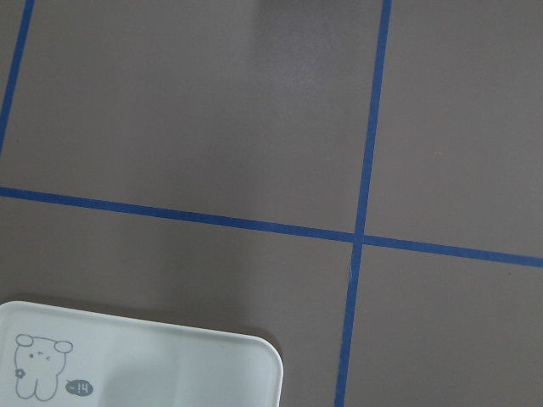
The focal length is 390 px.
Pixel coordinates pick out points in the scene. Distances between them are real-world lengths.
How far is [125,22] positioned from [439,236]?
421 mm

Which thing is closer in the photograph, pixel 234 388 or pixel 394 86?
pixel 234 388

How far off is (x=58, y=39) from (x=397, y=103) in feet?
1.269

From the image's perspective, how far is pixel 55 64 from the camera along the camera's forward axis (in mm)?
436

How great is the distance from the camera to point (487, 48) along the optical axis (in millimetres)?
439

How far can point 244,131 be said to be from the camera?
43.0cm

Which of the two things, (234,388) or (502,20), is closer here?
(234,388)

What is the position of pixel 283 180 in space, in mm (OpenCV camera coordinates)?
(13, -24, 425)

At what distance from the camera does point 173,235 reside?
41.9 cm

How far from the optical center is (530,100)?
434 mm

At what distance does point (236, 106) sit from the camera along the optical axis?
433 mm

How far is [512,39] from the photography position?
0.440 meters

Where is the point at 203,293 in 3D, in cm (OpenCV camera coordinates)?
(-7.2, 9.7, 41.3)

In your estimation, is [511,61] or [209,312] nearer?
[209,312]

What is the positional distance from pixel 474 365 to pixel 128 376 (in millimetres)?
360

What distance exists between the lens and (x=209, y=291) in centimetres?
41.4

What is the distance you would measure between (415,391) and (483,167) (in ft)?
0.818

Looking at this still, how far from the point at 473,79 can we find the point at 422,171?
12.1 cm

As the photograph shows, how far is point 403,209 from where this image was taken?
422 millimetres

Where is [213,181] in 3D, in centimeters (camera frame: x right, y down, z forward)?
(-6.3, -2.3, 42.5)

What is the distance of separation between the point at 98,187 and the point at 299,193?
0.711 feet
